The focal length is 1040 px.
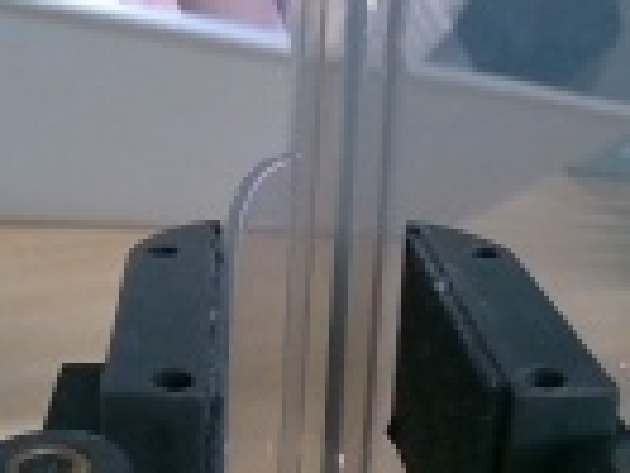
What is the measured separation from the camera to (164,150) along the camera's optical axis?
0.640 feet

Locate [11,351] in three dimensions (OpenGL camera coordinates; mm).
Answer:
(-60, -23, -200)

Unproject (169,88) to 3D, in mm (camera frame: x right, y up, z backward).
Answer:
(-24, 24, -170)

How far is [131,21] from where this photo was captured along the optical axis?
0.481 feet

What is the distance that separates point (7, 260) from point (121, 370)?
139 mm

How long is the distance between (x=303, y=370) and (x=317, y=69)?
0.029 m

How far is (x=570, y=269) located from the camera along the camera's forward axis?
0.198m

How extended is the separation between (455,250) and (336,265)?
1.2 cm

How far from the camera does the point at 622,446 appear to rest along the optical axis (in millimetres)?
75

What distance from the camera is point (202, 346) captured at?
8.4 centimetres

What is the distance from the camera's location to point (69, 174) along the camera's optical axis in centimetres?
19.4

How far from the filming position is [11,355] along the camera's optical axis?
0.200 metres

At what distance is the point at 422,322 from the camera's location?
9.7cm

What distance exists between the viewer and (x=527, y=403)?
0.077 m

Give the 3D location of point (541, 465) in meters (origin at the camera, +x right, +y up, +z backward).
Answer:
(0.017, -0.017, -0.078)

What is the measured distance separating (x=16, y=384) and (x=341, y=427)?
4.50 inches
